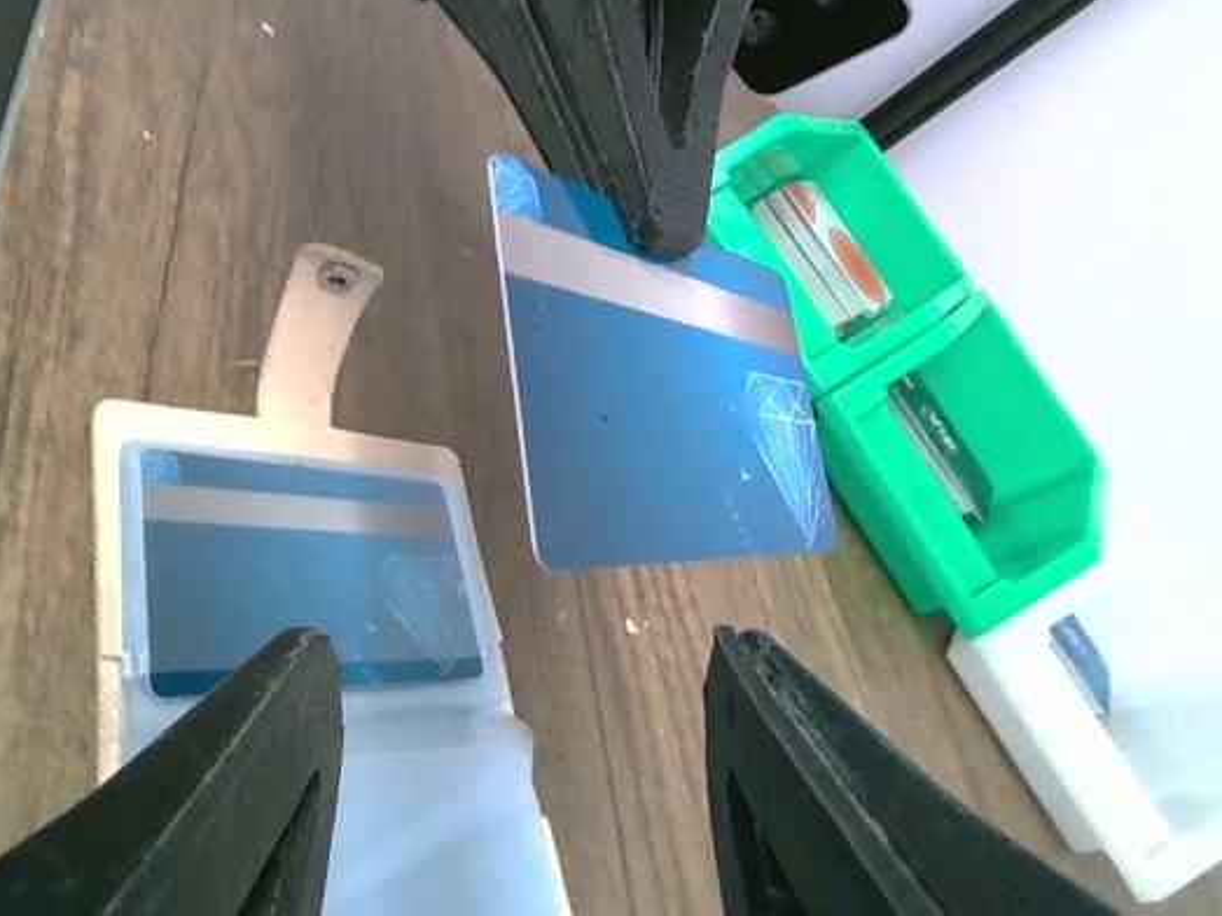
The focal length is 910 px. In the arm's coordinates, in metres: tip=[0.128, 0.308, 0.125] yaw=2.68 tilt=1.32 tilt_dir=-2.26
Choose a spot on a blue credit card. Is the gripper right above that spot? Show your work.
Blue credit card: pixel (667, 419)
Spot straight below the gripper: (98, 908)
Error right in the picture ≈ 0.019 m
Error up in the picture ≈ 0.043 m
Picture right, in the arm's axes = (cos(yaw), sin(yaw)) = (cos(2.68), sin(2.68)) = (-0.895, 0.445)
Picture up, in the arm's axes = (-sin(yaw), cos(yaw)) = (-0.445, -0.895)
Move = error right · picture right + error up · picture up = 0.019 · (-0.895, 0.445) + 0.043 · (-0.445, -0.895) = (-0.036, -0.030) m
Target = tip + move = (0.128, 0.308) + (-0.036, -0.030) = (0.092, 0.278) m
Distance to move = √((-0.036)² + (-0.030)²) = 0.047 m
Lined up (within 0.02 m)? 0.047 ≥ 0.02, so no
